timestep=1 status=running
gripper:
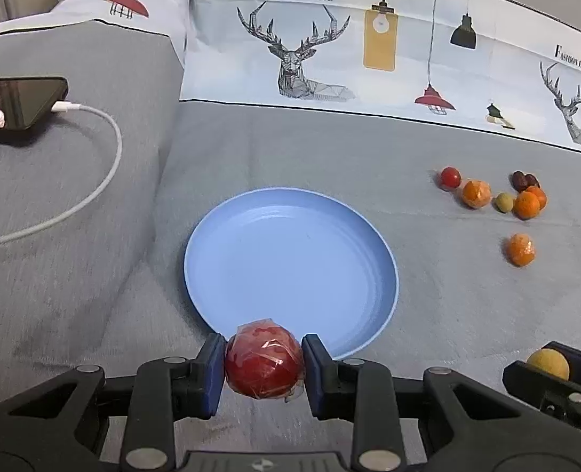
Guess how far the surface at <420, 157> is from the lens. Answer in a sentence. It's about 54.7 cm away.
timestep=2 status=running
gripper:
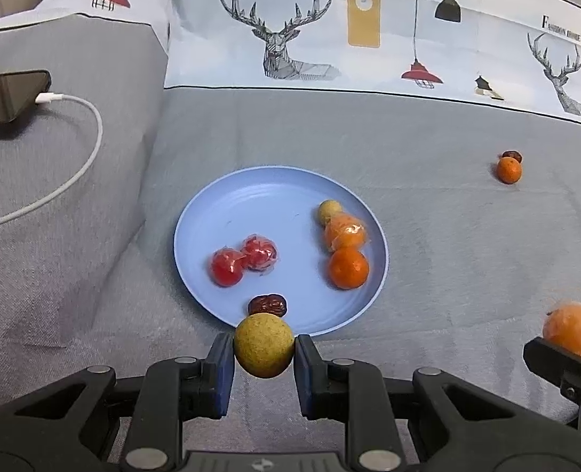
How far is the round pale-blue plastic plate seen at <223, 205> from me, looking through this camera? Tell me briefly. Maybe 40.5 cm.
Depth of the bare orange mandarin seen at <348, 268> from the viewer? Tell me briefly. Maybe 35.3 cm.
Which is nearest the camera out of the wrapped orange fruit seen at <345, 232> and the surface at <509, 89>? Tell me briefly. Going with the wrapped orange fruit seen at <345, 232>.
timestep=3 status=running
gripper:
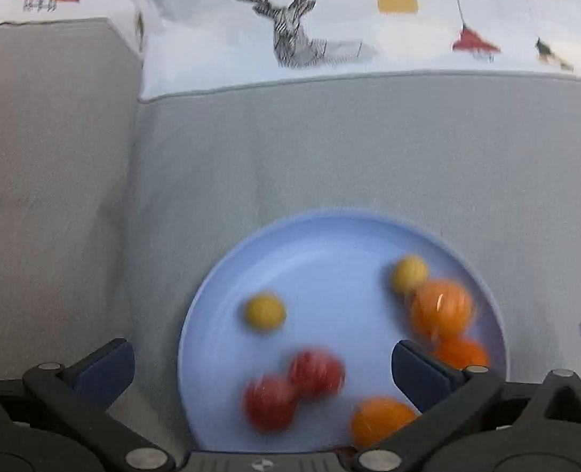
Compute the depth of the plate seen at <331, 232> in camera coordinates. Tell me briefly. Estimated at 27.6 cm.
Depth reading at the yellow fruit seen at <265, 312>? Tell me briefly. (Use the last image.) About 24.1 cm from the camera.
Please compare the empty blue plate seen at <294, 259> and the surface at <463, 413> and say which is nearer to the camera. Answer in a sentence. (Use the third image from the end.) Pretty sure it's the surface at <463, 413>.
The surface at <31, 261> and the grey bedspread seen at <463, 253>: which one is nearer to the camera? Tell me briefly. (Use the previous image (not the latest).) Looks like the surface at <31, 261>.
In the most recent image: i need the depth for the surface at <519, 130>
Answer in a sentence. The depth is 36.8 cm.
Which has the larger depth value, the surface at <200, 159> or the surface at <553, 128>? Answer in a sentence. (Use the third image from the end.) It's the surface at <553, 128>.
